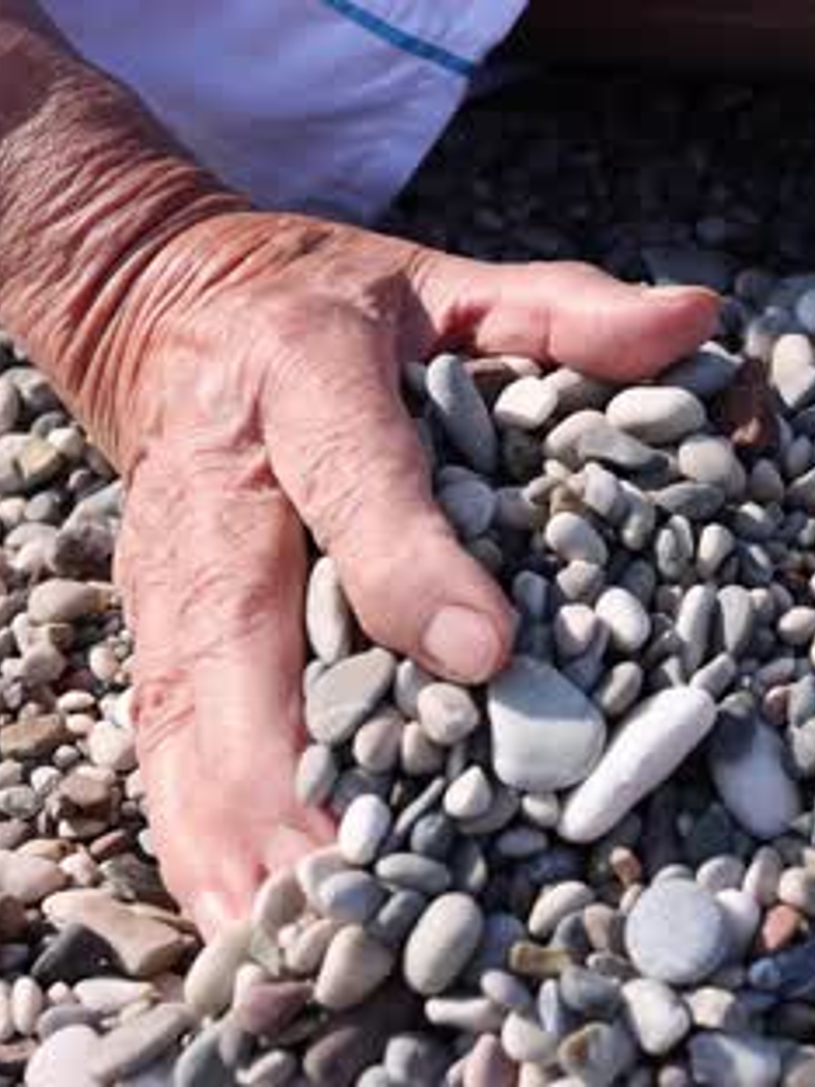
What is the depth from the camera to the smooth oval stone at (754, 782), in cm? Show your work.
Opposite edges: (732, 712), (770, 838)
Physical span across the view ≈ 2.5 cm
Apparent span = √((770 - 732)² + (838 - 712)²) = 132 px
Focal length ≈ 2870 px
Distance = focal length · physical span / apparent span = 2870 · 2.5 / 132 = 54.4 cm
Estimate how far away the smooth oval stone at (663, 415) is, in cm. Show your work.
Opposite edges: (605, 415), (707, 415)
Physical span across the view ≈ 2.1 cm
Apparent span = 707 - 605 = 102 px
Distance = focal length · physical span / apparent span = 2870 · 2.1 / 102 = 59.1 cm
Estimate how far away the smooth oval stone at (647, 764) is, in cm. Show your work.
Opposite edges: (702, 689), (566, 840)
Physical span across the view ≈ 3.8 cm
Apparent span = √((702 - 566)² + (840 - 689)²) = 203 px
Distance = focal length · physical span / apparent span = 2870 · 3.8 / 203 = 53.7 cm
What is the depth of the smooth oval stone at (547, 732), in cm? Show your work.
Opposite edges: (529, 656), (529, 793)
Physical span across the view ≈ 2.5 cm
Apparent span = 793 - 656 = 137 px
Distance = focal length · physical span / apparent span = 2870 · 2.5 / 137 = 52.4 cm
